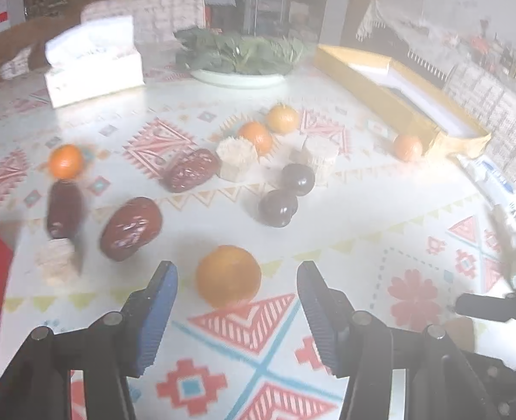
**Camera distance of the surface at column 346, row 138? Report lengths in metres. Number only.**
0.281

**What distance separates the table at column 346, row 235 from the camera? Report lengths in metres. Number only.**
0.190

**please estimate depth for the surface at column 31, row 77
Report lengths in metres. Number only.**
0.349

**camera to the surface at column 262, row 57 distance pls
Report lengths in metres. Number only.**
0.301

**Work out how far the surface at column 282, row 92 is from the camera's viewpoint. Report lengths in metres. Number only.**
0.340

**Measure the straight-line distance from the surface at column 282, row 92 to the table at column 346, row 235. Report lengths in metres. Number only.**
0.237

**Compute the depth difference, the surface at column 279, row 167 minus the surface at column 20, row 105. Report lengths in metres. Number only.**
-0.040

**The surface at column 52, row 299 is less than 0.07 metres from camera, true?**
no

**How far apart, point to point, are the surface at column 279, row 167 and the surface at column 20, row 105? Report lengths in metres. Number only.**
0.424

